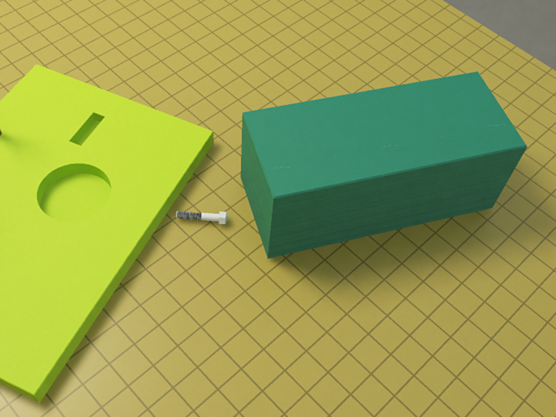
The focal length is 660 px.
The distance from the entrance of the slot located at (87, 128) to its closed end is 0.8cm.
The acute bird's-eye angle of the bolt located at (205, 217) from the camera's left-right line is 3°.
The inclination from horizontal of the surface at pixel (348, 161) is 0°.
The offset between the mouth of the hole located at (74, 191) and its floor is 1.1cm.
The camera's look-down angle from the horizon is 55°.
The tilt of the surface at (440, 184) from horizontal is 90°.
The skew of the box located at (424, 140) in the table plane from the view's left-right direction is 17°.
